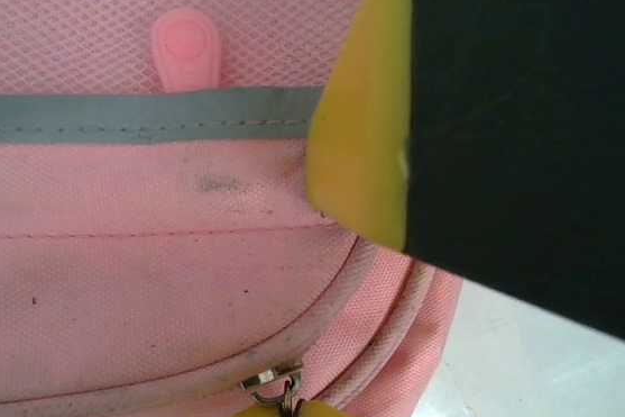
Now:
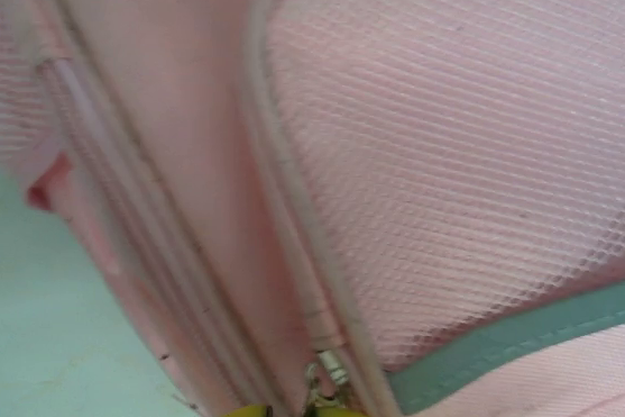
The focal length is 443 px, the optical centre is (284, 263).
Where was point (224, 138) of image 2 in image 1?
out of view
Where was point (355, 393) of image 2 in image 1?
moved
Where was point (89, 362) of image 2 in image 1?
out of view
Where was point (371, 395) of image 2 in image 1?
moved
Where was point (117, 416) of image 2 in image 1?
out of view
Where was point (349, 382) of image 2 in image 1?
moved
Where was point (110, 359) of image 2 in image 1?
out of view
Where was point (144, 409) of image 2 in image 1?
out of view
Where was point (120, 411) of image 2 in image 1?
out of view
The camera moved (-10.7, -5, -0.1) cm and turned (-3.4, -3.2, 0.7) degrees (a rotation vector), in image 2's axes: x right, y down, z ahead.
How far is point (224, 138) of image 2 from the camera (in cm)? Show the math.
Same point in image 1: out of view, so can't triangulate
Depth ~ 9.0 cm
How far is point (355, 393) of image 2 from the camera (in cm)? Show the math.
Same point in image 1: it moved, so can't triangulate
Depth ~ 8.8 cm
